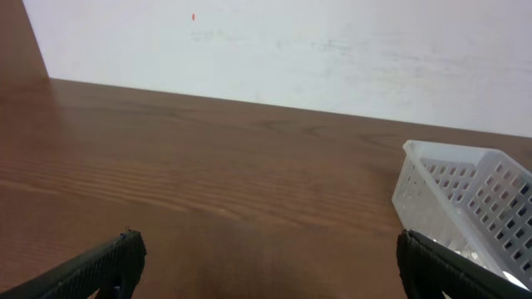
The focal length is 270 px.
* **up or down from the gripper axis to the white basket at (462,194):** down
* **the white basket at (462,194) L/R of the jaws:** right
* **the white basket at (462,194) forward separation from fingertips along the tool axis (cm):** 23
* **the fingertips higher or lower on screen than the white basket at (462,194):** lower
